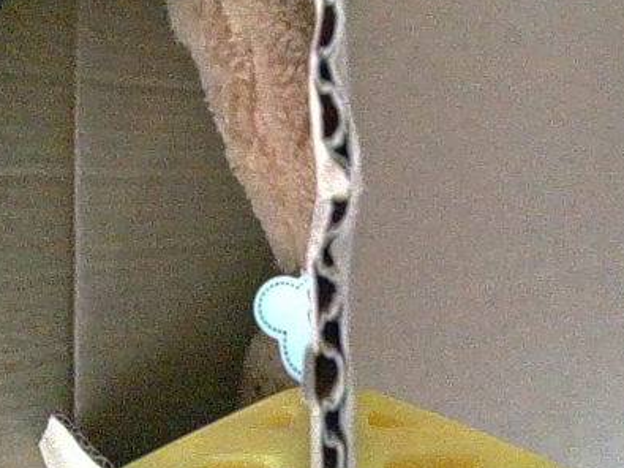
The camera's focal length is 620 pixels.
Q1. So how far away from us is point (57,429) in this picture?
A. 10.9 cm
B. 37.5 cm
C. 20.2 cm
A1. C. 20.2 cm

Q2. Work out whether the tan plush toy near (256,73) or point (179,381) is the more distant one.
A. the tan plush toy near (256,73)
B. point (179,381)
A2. B. point (179,381)

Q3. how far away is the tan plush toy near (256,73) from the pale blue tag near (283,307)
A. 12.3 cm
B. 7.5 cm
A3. B. 7.5 cm

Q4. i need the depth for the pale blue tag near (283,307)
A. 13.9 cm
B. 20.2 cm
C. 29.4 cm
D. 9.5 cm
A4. B. 20.2 cm

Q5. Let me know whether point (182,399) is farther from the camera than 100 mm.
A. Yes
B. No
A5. A. Yes

